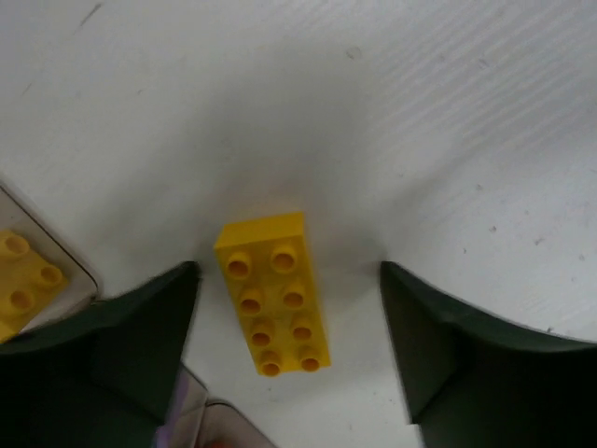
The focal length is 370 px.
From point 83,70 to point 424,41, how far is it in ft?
0.356

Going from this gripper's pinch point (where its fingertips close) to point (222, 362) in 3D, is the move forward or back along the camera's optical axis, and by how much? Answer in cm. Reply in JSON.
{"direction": "forward", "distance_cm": 2.4}

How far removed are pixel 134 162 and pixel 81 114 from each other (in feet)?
0.074

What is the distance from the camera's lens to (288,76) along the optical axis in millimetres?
116

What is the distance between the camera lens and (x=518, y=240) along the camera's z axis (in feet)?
0.465

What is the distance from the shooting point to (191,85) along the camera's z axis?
118 mm

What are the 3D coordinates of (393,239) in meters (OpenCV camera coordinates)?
(0.036, 0.004, 0.142)

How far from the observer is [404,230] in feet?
0.460

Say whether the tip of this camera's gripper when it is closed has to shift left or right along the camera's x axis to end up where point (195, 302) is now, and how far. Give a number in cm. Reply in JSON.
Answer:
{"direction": "left", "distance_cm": 3.6}

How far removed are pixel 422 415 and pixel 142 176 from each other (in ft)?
0.390

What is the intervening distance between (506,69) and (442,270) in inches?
2.98

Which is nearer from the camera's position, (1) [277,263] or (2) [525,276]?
(1) [277,263]

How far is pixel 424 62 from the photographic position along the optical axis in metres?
0.114

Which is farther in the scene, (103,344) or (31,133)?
(31,133)

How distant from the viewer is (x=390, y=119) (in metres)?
0.122

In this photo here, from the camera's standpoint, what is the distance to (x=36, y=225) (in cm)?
13.7

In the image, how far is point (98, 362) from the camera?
7.7 centimetres

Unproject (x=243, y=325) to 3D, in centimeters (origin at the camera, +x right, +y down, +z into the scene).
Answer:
(-2.2, 3.6, 13.7)

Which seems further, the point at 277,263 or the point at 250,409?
the point at 250,409

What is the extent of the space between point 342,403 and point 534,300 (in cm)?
10.3

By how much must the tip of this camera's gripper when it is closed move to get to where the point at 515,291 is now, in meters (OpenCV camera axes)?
(0.096, 0.010, 0.003)

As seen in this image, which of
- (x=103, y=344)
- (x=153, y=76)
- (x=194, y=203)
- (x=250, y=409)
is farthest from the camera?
(x=250, y=409)

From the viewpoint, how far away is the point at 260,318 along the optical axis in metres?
0.136

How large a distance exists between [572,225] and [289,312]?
0.113m

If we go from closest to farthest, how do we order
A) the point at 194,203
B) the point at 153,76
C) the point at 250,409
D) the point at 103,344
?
the point at 103,344 → the point at 153,76 → the point at 194,203 → the point at 250,409

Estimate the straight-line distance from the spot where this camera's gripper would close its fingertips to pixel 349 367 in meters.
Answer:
0.062

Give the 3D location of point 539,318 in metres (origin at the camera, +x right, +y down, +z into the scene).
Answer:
(0.105, 0.039, 0.159)
